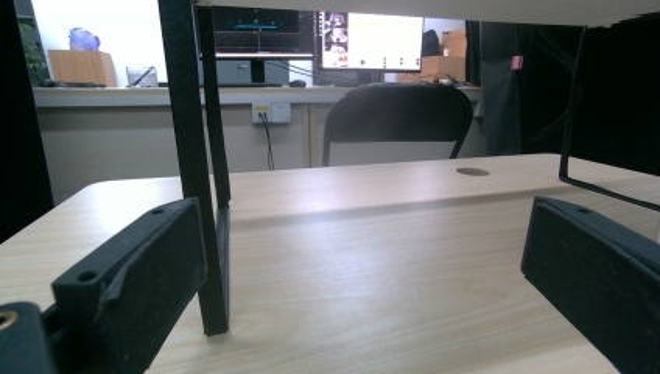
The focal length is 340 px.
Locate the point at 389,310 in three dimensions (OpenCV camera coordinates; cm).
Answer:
(3.7, 7.7, 21.0)

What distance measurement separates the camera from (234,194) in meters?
0.420

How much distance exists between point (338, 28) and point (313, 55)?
184 mm

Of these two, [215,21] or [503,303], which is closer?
[503,303]

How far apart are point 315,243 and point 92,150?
4.684 ft

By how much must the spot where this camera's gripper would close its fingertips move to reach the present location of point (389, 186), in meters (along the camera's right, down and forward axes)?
(0.070, -0.008, 0.340)

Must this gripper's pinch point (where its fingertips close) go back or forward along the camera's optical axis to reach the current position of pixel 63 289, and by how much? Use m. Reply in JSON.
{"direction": "back", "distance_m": 0.061}

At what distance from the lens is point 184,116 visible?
149 millimetres

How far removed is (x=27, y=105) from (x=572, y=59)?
1.927m

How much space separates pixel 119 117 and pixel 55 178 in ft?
1.152

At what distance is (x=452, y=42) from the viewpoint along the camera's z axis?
2.100m

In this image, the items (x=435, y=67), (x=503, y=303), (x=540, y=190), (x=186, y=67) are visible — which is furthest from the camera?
(x=435, y=67)

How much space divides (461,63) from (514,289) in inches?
81.24

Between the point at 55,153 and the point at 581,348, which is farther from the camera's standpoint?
the point at 55,153

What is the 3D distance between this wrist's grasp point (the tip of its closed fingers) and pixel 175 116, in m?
0.095

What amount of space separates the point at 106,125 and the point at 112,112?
5.6 centimetres

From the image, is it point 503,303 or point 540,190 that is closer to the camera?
point 503,303

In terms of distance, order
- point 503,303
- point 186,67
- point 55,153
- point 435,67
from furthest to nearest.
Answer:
1. point 435,67
2. point 55,153
3. point 503,303
4. point 186,67

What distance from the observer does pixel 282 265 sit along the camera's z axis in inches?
10.24

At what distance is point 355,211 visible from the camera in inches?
14.48

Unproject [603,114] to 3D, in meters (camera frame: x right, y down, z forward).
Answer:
(1.029, -0.273, 1.264)

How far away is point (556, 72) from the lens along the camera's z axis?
1.372m

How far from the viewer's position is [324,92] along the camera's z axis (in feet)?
5.007

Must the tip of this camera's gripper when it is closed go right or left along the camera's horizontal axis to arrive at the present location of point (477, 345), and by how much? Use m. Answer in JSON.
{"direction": "right", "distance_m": 0.070}

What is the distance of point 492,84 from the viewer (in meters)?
1.468

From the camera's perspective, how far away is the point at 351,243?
0.965ft

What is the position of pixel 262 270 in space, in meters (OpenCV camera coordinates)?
(-0.052, 0.063, 0.254)
